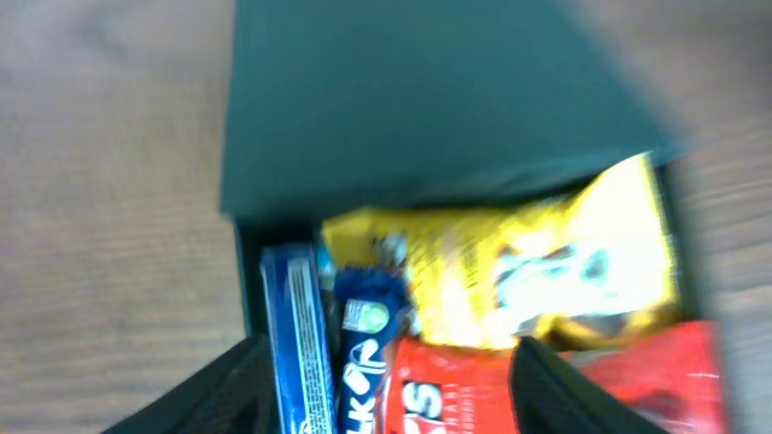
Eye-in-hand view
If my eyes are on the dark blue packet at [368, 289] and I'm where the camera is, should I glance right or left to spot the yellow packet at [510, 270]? right
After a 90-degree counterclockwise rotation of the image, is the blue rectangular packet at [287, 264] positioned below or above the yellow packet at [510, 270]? below
